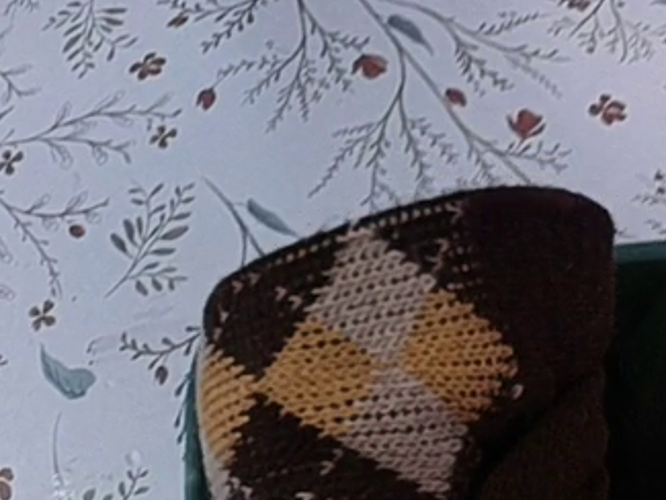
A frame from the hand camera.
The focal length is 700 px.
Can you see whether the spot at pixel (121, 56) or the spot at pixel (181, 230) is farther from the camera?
That would be the spot at pixel (121, 56).
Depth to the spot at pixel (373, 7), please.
Roughly 32.5 centimeters from the viewpoint.
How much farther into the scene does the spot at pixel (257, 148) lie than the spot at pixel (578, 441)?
by 19.6 centimeters
